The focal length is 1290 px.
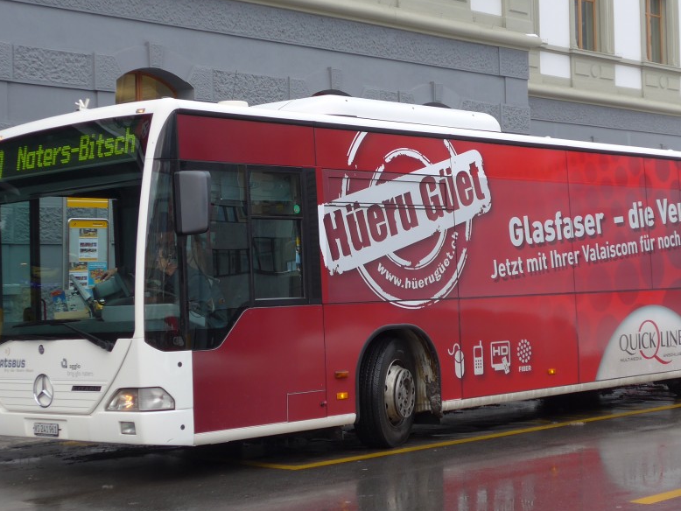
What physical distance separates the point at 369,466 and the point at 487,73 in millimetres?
12524

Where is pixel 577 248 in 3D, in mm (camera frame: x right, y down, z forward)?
(2546, -80, 13766)

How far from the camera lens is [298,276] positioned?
1075 centimetres

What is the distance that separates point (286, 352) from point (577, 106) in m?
16.0

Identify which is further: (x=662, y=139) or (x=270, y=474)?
(x=662, y=139)

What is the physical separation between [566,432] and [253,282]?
399 centimetres

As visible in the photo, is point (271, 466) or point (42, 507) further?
point (271, 466)

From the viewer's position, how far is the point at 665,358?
48.9ft

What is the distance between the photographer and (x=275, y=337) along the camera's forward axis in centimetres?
1043

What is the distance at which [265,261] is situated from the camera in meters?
10.5

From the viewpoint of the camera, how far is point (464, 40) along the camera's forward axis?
21.4 m

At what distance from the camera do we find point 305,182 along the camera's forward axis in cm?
1090

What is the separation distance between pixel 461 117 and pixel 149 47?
226 inches

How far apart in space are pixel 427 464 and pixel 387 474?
2.13 feet

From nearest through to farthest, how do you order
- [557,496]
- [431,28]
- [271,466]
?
[557,496]
[271,466]
[431,28]

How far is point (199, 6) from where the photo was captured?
1764 centimetres

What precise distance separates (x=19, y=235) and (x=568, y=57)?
16747 millimetres

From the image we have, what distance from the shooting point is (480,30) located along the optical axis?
70.2 feet

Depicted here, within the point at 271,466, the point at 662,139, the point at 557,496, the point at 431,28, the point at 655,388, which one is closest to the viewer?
the point at 557,496

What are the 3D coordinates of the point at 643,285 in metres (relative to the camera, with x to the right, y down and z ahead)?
(3.48, 0.35, 14.67)

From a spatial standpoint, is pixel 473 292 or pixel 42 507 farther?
pixel 473 292

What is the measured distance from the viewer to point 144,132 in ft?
32.1

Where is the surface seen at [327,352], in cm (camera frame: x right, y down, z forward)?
(-11, 82, 1089)
